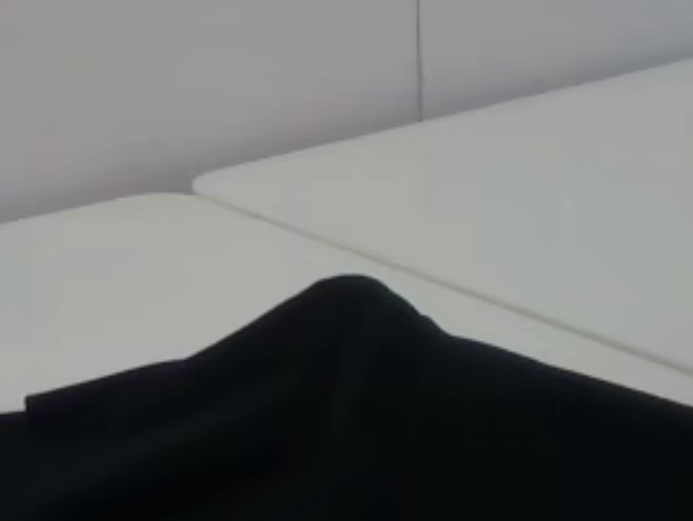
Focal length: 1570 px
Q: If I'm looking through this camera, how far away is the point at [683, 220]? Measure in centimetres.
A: 73.4 cm
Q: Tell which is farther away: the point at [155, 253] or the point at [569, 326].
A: the point at [155, 253]
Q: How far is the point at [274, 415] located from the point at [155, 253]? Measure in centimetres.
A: 23.0 cm
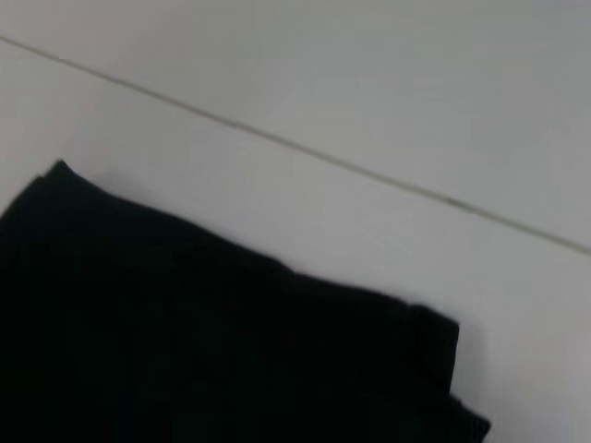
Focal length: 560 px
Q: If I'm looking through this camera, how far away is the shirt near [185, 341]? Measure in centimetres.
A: 27.2 cm
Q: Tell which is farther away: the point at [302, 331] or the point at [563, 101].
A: the point at [563, 101]
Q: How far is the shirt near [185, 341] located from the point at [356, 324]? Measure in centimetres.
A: 8.3 cm
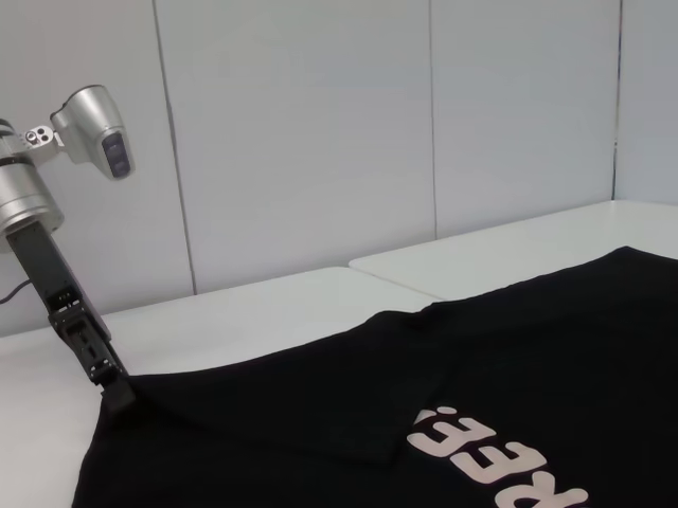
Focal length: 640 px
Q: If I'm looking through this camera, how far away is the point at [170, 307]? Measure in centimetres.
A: 75.9 cm
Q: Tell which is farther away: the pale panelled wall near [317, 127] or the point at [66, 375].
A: the pale panelled wall near [317, 127]
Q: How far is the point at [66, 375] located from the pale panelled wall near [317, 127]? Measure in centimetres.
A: 44.5 cm
